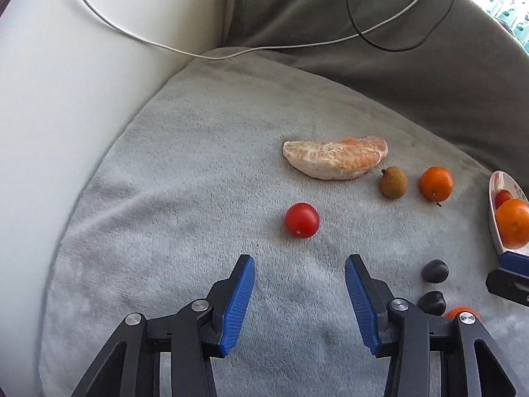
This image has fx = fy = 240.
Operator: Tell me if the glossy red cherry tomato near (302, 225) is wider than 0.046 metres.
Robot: Nope.
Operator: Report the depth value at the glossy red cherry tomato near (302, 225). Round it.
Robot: ~16 centimetres.
